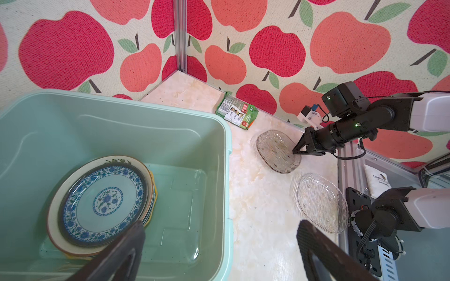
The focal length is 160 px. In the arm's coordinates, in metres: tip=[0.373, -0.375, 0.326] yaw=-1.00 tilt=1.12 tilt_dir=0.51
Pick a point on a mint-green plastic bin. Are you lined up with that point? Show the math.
Mint-green plastic bin: at (61, 129)
Spot straight below the gripper: (201, 255)
Offset right in the picture ≈ -0.293 m
Offset up in the picture ≈ 0.188 m
Picture right, in the arm's axes = (cos(yaw), sin(yaw)) = (cos(-1.00), sin(-1.00)) = (0.540, -0.841)
Picture up, in the arm's axes = (-sin(yaw), cos(yaw)) = (0.841, 0.540)
Move = offset right · picture right + offset up · picture up = -0.293 · (0.540, -0.841) + 0.188 · (0.841, 0.540) = (0.000, 0.348) m
Goal = tip + move = (0.373, -0.375) + (0.000, 0.348) = (0.373, -0.027) m
Length of the move = √(0.000² + 0.348²) = 0.348 m
Lined up (within 0.02 m)? 0.348 ≥ 0.02, so no
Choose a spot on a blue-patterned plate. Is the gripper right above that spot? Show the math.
Blue-patterned plate: at (103, 202)
Spot straight below the gripper: (201, 255)
Offset right in the picture ≈ -0.205 m
Offset up in the picture ≈ 0.082 m
Picture right, in the arm's axes = (cos(yaw), sin(yaw)) = (cos(-1.00), sin(-1.00)) = (0.540, -0.841)
Picture up, in the arm's axes = (-sin(yaw), cos(yaw)) = (0.841, 0.540)
Move = offset right · picture right + offset up · picture up = -0.205 · (0.540, -0.841) + 0.082 · (0.841, 0.540) = (-0.042, 0.217) m
Goal = tip + move = (0.373, -0.375) + (-0.042, 0.217) = (0.331, -0.158) m
Length of the move = √((-0.042)² + 0.217²) = 0.221 m
Lined up (within 0.02 m)? 0.221 ≥ 0.02, so no
